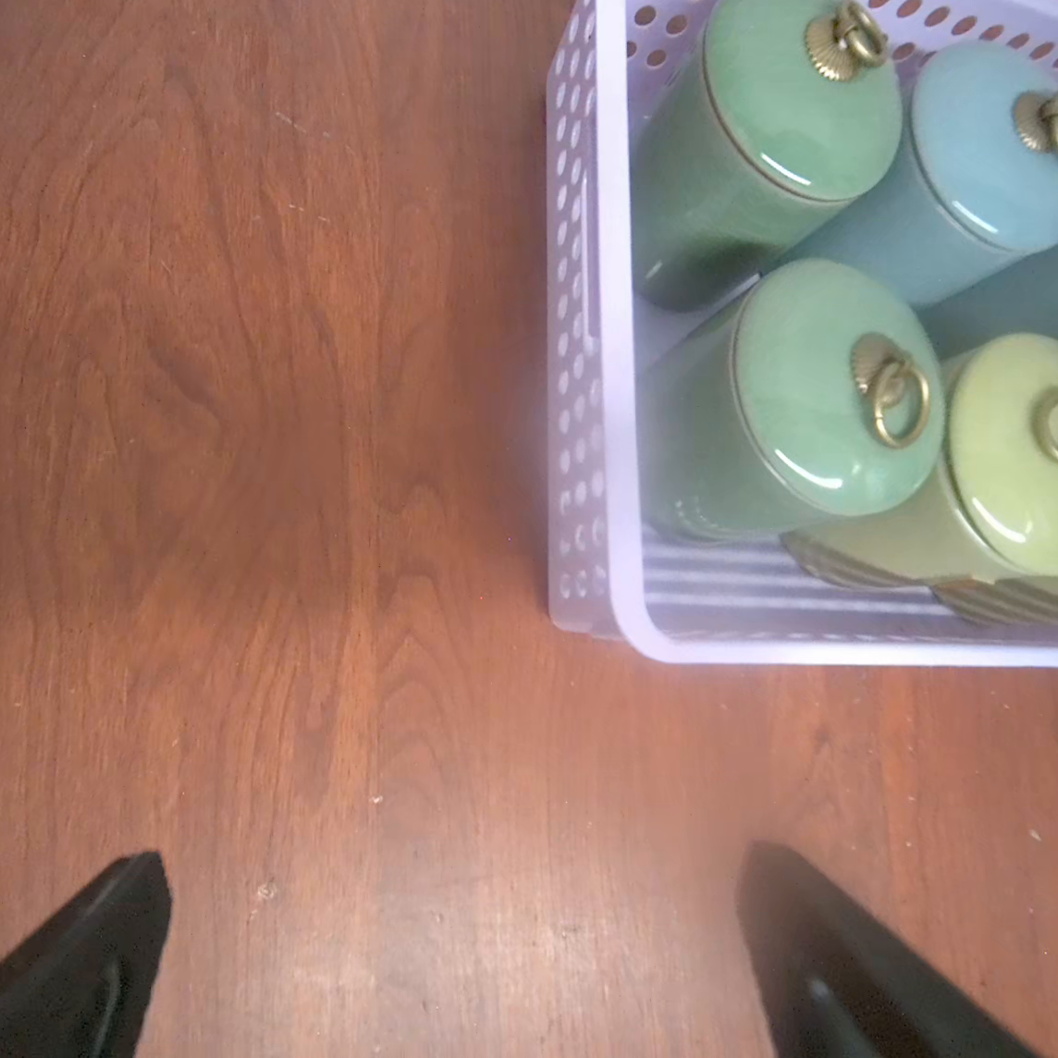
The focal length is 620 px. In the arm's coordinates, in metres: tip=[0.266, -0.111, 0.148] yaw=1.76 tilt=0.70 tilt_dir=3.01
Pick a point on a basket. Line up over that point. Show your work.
Basket: pixel (691, 601)
Going straight down, the gripper lands at: (366, 736)
Error right in the image ≈ 0.137 m
Error up in the image ≈ 0.046 m
Image right, in the arm's axes = (cos(yaw), sin(yaw)) = (cos(1.76), sin(1.76)) = (-0.188, 0.982)
Image up, in the arm's axes = (-sin(yaw), cos(yaw)) = (-0.982, -0.188)
Move = error right * image right + error up * image up = 0.137 * (-0.188, 0.982) + 0.046 * (-0.982, -0.188) = (-0.071, 0.126) m
Goal = tip + move = (0.266, -0.111) + (-0.071, 0.126) = (0.195, 0.015) m
Distance to move = sqrt((-0.071)^2 + 0.126^2) = 0.145 m
Lined up before the move (within 0.02 m)? 0.145 >= 0.02, so no
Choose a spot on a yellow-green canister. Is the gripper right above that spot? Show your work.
Yellow-green canister: pixel (1018, 509)
Going straight down, the gripper lands at: (366, 736)
Error right in the image ≈ 0.200 m
Error up in the image ≈ 0.070 m
Image right, in the arm's axes = (cos(yaw), sin(yaw)) = (cos(1.76), sin(1.76)) = (-0.188, 0.982)
Image up, in the arm's axes = (-sin(yaw), cos(yaw)) = (-0.982, -0.188)
Move = error right * image right + error up * image up = 0.200 * (-0.188, 0.982) + 0.070 * (-0.982, -0.188) = (-0.106, 0.183) m
Goal = tip + move = (0.266, -0.111) + (-0.106, 0.183) = (0.160, 0.072) m
Distance to move = sqrt((-0.106)^2 + 0.183^2) = 0.211 m
Lined up (within 0.02 m)? 0.211 >= 0.02, so no
